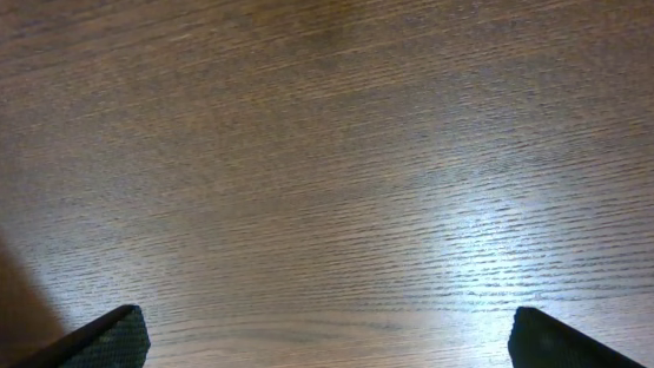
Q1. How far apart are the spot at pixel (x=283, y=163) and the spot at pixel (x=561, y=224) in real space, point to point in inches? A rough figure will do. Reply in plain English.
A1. I'd say 5 inches.

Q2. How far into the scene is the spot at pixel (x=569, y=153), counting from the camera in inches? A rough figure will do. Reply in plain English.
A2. Its depth is about 6 inches.

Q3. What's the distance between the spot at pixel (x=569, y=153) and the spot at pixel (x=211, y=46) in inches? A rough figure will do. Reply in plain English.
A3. Approximately 6 inches.

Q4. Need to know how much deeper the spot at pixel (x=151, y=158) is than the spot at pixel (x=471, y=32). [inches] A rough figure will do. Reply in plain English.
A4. My estimate is 1 inch.

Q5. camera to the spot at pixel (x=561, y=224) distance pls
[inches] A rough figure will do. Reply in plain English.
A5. About 7 inches from the camera.

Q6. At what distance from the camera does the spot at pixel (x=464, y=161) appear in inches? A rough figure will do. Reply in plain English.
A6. It's about 6 inches away.

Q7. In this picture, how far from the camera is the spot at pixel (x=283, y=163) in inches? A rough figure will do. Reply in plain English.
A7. Maybe 7 inches.

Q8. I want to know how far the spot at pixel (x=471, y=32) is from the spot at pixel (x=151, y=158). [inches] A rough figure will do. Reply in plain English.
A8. I'd say 6 inches.

